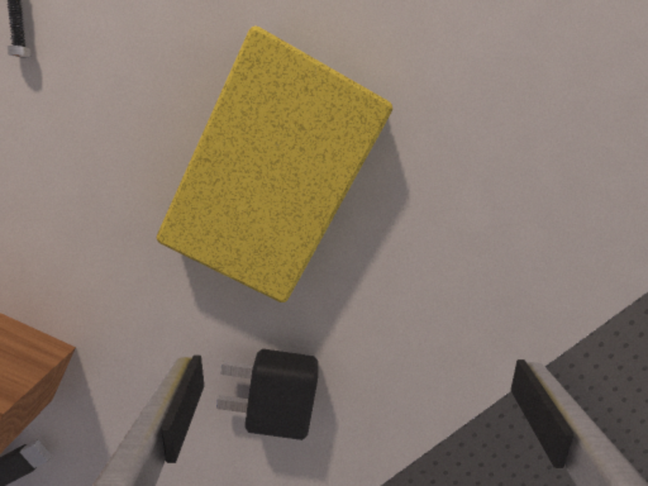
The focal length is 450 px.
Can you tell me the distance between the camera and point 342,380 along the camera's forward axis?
0.855 ft

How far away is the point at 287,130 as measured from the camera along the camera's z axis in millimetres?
198

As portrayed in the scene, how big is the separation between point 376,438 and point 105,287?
18.1 cm

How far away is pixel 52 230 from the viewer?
0.776 feet

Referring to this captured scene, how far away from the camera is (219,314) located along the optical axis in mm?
249

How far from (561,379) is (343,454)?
0.86m

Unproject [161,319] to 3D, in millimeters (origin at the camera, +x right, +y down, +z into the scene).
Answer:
(-91, 43, 250)

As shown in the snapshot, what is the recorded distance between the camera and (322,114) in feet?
0.64

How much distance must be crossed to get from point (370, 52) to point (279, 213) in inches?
3.48

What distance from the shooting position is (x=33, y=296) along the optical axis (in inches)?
9.71

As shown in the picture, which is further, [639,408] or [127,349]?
[639,408]

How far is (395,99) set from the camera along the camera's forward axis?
21.9cm

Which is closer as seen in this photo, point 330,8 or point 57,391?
point 330,8

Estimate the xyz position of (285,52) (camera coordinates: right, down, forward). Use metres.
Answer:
(-0.016, -0.081, 0.189)

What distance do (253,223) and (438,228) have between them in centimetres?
9.7

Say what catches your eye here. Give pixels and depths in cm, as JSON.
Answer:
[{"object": "bolt", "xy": [17, 31], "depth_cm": 20.4}, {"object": "sponge", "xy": [272, 166], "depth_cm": 20.2}, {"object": "plug", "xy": [275, 392], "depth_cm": 23.5}]

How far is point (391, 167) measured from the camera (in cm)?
22.7

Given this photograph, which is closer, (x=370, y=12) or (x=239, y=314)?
(x=370, y=12)
